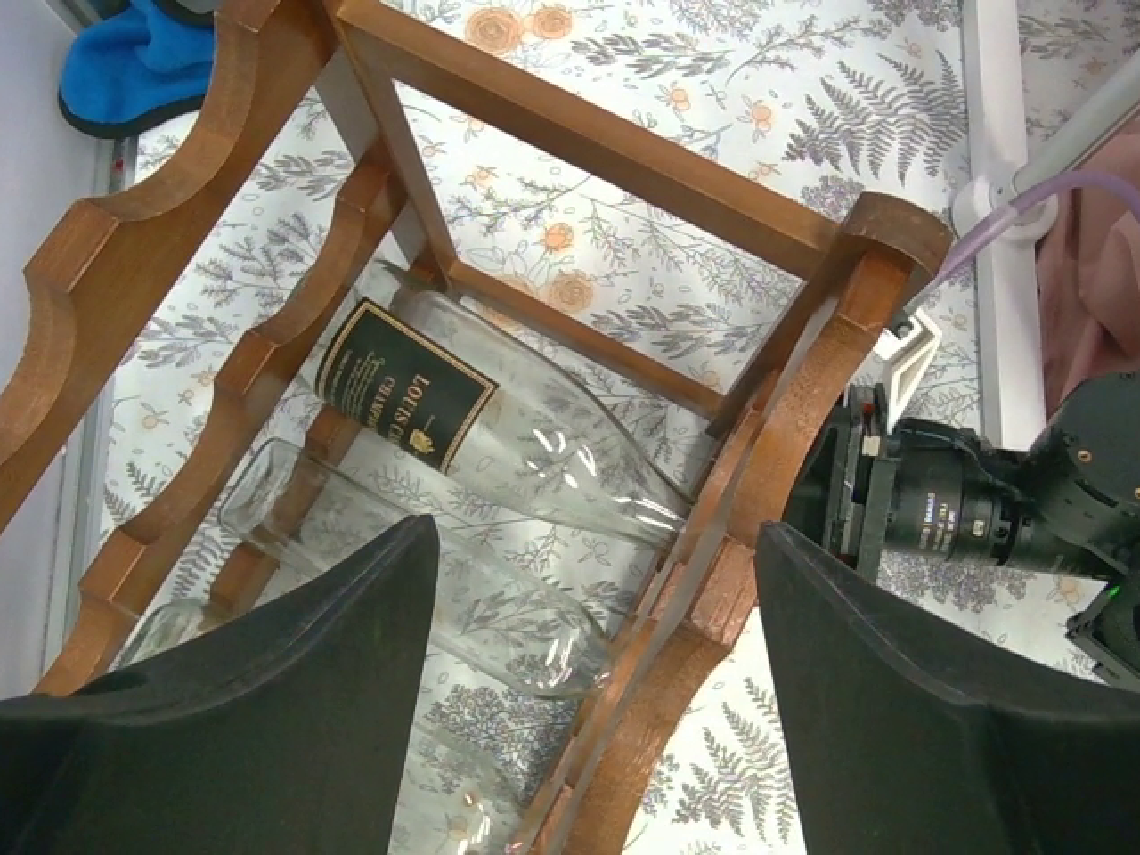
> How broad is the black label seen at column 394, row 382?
roughly 0.050 m
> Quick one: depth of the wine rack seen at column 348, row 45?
roughly 0.258 m
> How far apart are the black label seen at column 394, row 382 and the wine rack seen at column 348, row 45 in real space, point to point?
roughly 0.145 m
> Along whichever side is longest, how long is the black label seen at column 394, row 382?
roughly 0.077 m
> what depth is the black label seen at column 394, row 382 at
roughly 0.355 m
